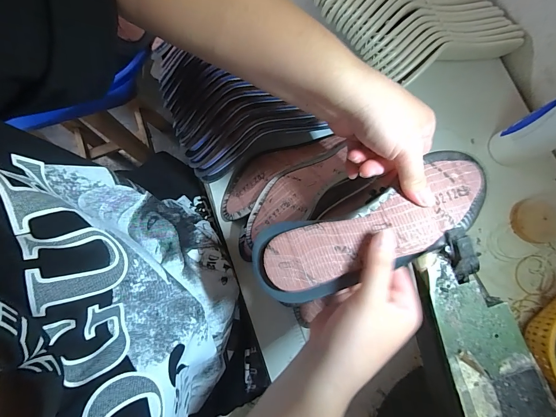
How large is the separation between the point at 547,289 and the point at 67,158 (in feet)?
1.919

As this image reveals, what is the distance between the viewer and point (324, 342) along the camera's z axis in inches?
9.58

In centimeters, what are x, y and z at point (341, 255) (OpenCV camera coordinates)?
(5.6, 4.2, 26.9)

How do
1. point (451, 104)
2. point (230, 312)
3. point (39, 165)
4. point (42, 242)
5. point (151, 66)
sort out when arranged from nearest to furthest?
point (42, 242)
point (39, 165)
point (230, 312)
point (451, 104)
point (151, 66)

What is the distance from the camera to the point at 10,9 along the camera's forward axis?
182mm

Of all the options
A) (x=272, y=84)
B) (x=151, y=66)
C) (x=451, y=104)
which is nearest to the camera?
(x=272, y=84)

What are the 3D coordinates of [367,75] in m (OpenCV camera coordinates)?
(0.064, -0.096, 0.222)

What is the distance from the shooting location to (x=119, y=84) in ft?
1.740

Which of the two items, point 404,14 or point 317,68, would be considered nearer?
point 317,68

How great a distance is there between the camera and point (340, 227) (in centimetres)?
27.2

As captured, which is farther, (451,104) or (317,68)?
(451,104)

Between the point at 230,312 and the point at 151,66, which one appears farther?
the point at 151,66

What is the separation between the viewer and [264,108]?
446 mm

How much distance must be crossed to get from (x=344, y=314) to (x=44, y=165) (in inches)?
9.37

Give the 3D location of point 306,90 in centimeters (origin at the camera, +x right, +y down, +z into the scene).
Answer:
(2.2, -9.1, 23.6)

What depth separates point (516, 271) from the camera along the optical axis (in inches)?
17.23

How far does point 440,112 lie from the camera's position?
0.497m

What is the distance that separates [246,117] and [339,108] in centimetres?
22.5

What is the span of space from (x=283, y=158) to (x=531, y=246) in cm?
37.9

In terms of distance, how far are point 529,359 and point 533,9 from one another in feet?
1.505

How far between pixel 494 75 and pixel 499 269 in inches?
12.18

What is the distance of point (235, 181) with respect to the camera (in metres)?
0.460

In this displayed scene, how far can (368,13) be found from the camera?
0.437 m
